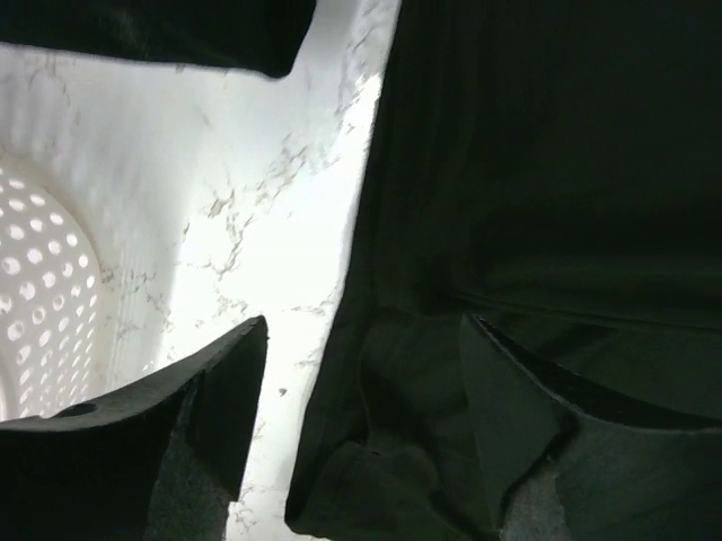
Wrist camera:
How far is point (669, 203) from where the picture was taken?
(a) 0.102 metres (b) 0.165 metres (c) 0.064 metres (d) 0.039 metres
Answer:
b
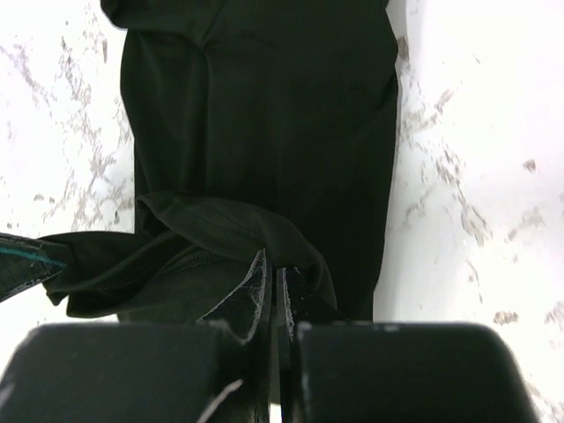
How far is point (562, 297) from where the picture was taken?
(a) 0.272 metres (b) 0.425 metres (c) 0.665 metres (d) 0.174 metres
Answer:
d
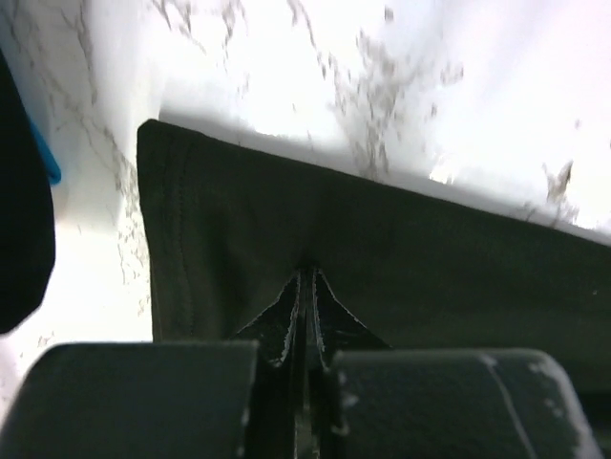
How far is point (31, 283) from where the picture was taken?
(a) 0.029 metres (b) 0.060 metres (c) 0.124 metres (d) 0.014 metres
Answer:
c
